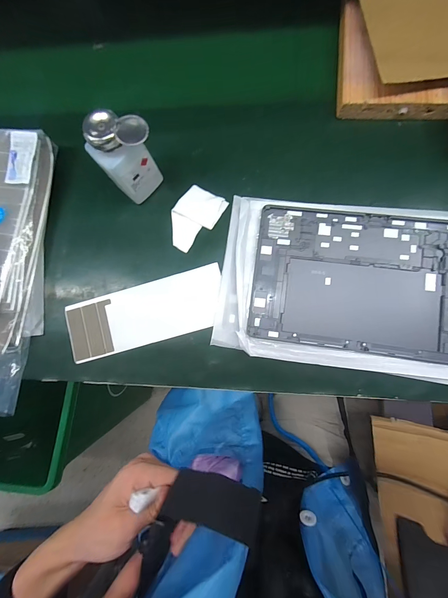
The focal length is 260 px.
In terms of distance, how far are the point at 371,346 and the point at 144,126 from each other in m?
0.346

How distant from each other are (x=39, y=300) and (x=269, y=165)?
1.208ft

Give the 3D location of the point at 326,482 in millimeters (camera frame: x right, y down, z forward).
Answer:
(151, 270, 389)

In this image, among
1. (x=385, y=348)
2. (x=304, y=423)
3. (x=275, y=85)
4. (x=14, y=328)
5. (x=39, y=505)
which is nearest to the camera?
(x=385, y=348)

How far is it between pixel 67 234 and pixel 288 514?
49.0 centimetres

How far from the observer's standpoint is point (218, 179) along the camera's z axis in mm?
366

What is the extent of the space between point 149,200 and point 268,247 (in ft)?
0.588

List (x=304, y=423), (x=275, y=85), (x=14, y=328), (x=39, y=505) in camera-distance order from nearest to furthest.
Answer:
1. (x=14, y=328)
2. (x=275, y=85)
3. (x=304, y=423)
4. (x=39, y=505)

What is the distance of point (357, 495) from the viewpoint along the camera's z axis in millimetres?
422

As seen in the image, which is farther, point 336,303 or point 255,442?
point 255,442

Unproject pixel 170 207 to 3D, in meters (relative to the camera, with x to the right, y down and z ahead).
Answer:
(-0.074, -0.125, 0.362)

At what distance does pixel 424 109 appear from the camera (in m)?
0.331

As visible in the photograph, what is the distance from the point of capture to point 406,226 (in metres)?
0.322

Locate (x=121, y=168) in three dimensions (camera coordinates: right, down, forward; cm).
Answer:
(-11.7, -14.8, 30.0)

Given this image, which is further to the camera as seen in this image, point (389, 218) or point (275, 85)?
point (275, 85)

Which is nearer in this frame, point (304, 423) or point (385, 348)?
point (385, 348)

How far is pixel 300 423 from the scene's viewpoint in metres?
0.468

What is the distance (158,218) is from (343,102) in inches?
10.99

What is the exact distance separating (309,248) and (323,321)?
0.298 ft

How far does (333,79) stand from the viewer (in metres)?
0.374

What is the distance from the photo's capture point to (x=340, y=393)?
32.1cm

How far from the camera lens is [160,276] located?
360 mm

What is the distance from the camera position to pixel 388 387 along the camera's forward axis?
316mm
